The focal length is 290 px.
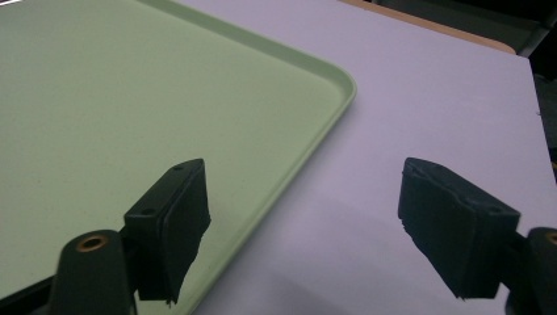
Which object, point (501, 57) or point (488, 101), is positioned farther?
point (501, 57)

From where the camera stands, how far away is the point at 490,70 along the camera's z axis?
303 millimetres

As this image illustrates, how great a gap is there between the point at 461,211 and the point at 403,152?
0.142 meters

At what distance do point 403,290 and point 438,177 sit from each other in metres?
0.083

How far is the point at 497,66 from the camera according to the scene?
31.1 cm

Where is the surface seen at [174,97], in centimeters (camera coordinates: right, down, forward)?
(-7.6, -4.4, 21.0)

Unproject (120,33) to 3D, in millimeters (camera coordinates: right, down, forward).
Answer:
(-144, -113, 258)

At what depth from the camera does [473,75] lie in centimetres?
29.1

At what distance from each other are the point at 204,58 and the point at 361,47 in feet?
0.539

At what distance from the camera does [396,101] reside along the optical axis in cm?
24.4

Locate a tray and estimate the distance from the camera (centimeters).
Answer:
(130,97), 20.3 centimeters

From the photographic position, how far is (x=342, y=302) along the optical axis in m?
0.131

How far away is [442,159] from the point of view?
204mm

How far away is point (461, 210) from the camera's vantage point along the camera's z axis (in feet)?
0.229

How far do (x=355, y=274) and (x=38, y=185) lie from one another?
0.554 ft

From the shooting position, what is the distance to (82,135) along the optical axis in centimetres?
17.4

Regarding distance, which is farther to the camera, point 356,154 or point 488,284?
point 356,154

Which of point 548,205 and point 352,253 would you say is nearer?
point 352,253
